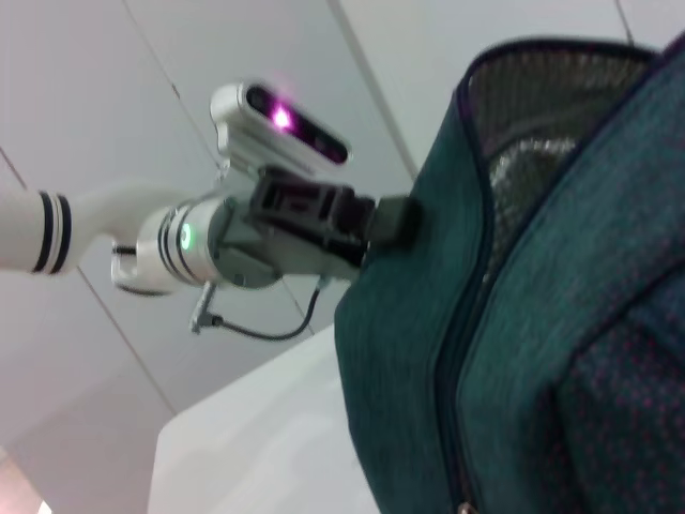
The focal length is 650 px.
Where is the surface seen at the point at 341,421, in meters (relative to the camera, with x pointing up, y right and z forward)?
(-0.137, -0.006, 0.547)

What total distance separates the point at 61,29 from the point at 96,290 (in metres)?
0.52

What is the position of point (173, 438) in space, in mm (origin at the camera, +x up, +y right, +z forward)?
(-184, -180, 669)

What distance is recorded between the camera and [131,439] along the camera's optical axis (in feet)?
4.71

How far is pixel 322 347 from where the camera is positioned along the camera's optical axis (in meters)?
0.72

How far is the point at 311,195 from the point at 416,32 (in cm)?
84.4

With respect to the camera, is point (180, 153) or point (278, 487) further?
point (180, 153)

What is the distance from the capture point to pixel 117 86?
1287mm

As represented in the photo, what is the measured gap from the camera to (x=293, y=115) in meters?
0.39

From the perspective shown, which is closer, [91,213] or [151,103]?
[91,213]

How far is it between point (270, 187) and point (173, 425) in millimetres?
507

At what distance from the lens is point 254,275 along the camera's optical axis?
1.188ft

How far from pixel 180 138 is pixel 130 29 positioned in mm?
223

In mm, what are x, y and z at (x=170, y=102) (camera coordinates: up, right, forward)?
(315, -359, 1307)

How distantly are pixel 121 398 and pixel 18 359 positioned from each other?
22.2 centimetres

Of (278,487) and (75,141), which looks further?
(75,141)

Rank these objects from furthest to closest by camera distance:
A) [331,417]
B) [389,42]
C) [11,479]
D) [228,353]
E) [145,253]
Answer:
[11,479], [228,353], [389,42], [331,417], [145,253]

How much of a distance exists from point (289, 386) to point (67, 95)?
906mm

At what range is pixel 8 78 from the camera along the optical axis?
125.4 centimetres

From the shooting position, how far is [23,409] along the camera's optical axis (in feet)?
4.54

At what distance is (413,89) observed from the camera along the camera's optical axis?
1.16 m

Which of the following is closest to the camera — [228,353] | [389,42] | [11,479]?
[389,42]

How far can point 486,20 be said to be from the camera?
0.82 meters
